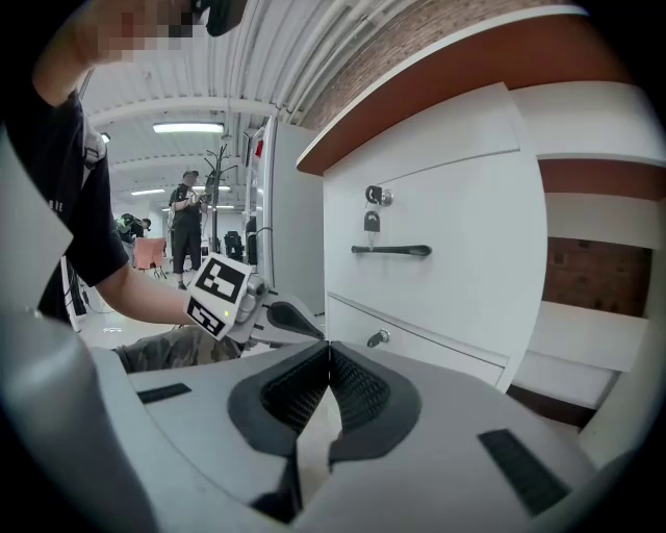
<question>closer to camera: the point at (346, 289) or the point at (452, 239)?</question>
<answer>the point at (452, 239)</answer>
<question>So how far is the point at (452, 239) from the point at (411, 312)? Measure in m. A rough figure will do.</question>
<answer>0.09 m</answer>
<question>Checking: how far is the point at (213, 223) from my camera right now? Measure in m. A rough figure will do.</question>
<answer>1.46 m</answer>
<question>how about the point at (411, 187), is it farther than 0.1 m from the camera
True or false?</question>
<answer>true</answer>
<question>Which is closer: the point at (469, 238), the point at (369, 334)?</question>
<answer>the point at (469, 238)</answer>
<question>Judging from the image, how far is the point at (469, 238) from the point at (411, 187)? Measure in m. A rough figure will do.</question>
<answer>0.08 m</answer>
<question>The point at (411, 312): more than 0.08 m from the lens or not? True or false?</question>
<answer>true</answer>
